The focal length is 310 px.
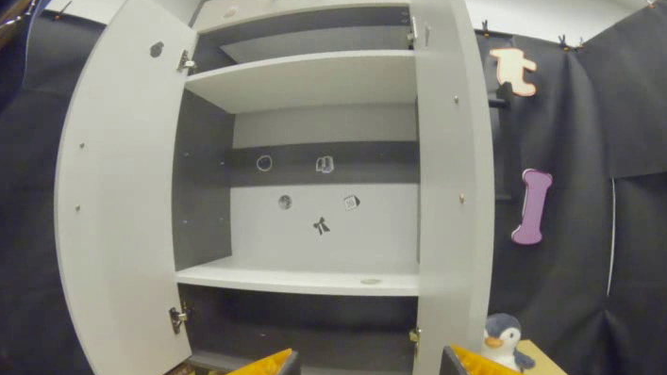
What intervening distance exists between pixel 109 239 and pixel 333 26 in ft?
1.99

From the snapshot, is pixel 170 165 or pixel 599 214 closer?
pixel 170 165

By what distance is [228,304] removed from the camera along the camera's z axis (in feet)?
2.35

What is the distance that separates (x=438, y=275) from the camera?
288mm

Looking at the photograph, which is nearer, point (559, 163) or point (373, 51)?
point (373, 51)

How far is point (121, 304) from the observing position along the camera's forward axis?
0.35 metres

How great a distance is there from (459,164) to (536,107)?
36.61 inches

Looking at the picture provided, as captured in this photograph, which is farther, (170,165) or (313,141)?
(313,141)

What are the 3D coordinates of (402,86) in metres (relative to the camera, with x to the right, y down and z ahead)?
(0.139, -0.249, 0.602)

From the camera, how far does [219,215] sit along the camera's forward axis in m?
0.74

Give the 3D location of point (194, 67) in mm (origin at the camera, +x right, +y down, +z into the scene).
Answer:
(-293, -298, 547)

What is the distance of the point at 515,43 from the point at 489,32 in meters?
0.12

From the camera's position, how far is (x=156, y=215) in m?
0.48

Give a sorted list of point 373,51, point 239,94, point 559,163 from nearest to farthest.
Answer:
1. point 373,51
2. point 239,94
3. point 559,163

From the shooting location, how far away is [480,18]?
976 millimetres

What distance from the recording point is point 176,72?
1.634 ft

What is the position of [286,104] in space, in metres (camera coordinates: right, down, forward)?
(-0.120, -0.241, 0.735)

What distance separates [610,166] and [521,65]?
0.53 m

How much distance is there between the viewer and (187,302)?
53.4 centimetres

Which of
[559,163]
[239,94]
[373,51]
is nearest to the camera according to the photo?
[373,51]

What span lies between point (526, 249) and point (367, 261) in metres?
0.59

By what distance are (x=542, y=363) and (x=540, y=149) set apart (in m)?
0.79

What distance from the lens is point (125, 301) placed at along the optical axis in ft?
1.20
